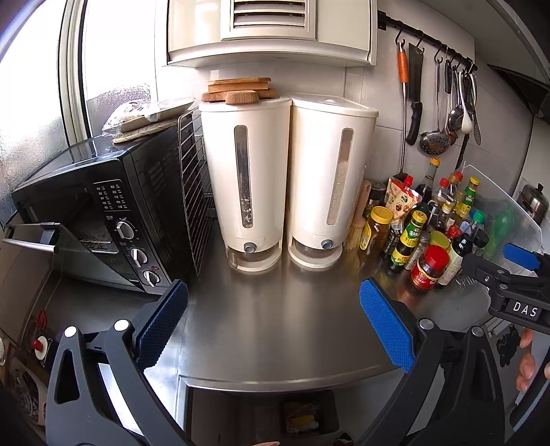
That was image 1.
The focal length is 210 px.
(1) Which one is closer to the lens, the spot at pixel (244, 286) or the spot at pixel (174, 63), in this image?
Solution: the spot at pixel (174, 63)
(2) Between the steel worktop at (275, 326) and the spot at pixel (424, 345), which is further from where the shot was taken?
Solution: the steel worktop at (275, 326)
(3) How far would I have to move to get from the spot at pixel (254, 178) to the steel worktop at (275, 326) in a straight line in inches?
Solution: 11.9 in
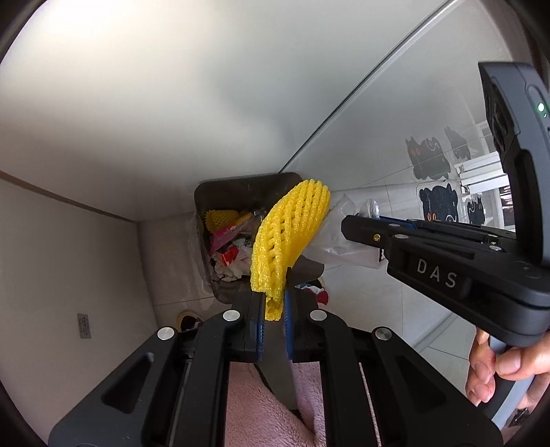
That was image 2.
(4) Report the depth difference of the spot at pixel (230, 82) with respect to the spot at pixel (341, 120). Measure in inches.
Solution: -3.2 in
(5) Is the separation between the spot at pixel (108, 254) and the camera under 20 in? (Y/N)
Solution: Y
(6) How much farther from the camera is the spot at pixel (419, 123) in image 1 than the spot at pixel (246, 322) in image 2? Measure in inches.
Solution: 14.5 in
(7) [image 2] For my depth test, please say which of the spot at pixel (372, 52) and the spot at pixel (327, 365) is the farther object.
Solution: the spot at pixel (372, 52)
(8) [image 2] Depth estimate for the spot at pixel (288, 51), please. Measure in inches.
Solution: 3.9 in
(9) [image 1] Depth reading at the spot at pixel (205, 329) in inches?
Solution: 15.4 in
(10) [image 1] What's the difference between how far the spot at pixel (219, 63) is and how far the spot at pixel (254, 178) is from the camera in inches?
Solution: 2.7 in
